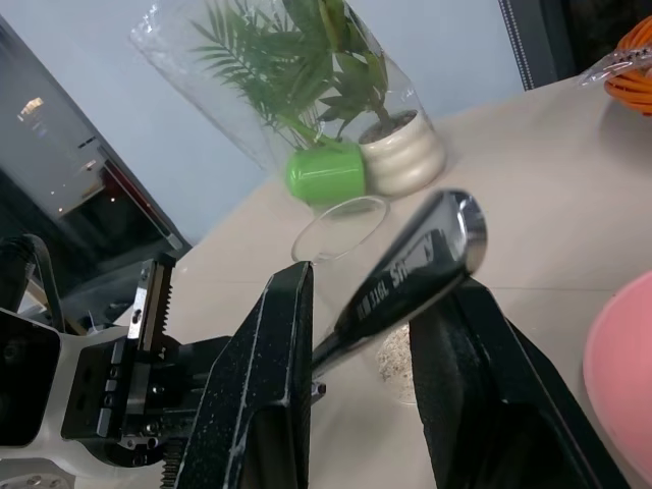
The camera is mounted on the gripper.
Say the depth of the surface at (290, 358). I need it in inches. about 2.5 inches
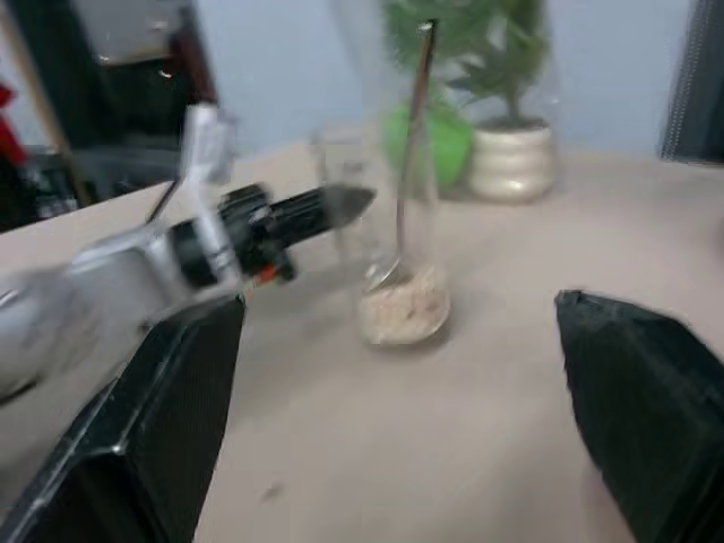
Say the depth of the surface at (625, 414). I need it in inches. about 2.8 inches
